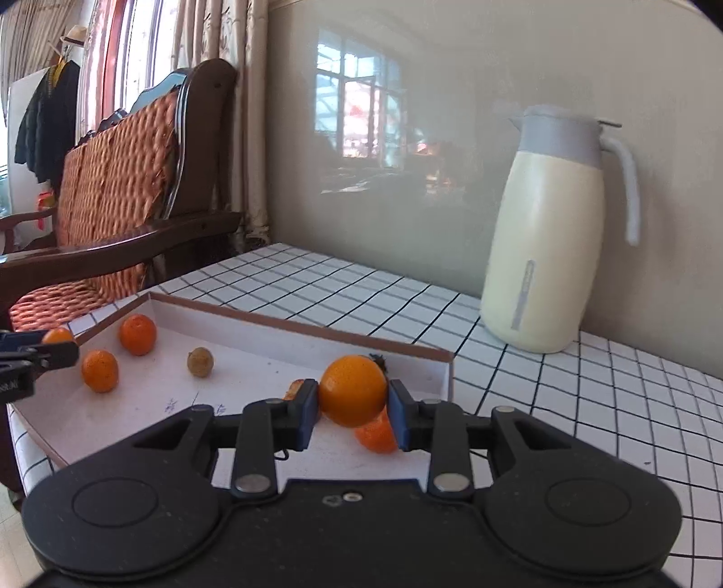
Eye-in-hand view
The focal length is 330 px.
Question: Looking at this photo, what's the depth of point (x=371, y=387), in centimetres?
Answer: 13.6 centimetres

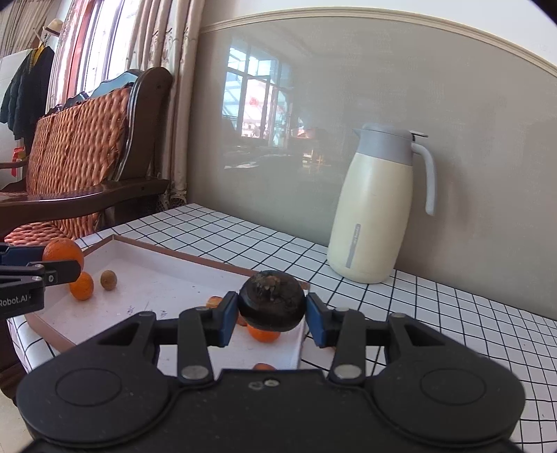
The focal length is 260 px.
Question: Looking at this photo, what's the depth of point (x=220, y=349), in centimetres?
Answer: 26.8 centimetres

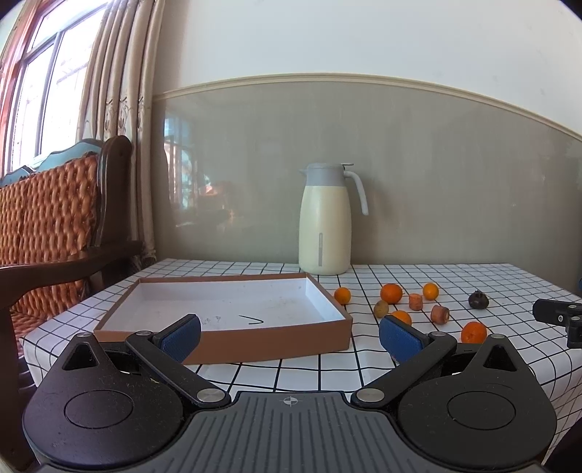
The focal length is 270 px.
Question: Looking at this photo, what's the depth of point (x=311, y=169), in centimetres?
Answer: 64.3 centimetres

